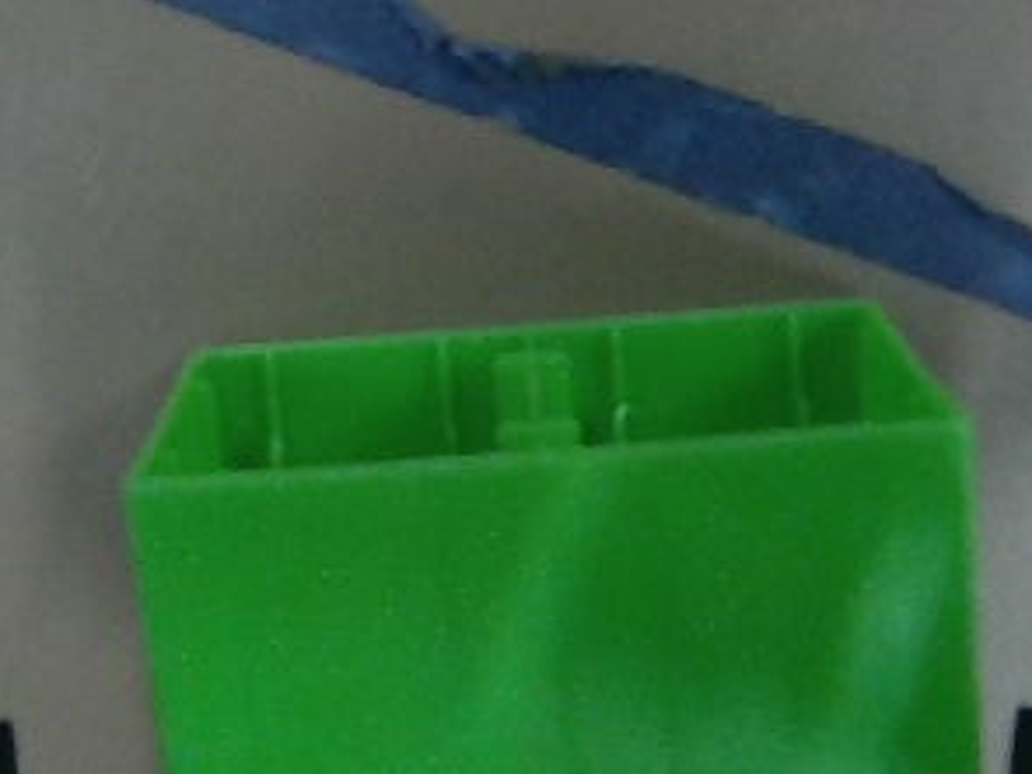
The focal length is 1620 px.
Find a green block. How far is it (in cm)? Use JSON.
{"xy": [536, 614], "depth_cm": 12.0}
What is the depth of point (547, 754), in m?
0.12
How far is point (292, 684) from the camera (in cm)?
12.2
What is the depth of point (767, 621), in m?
0.12
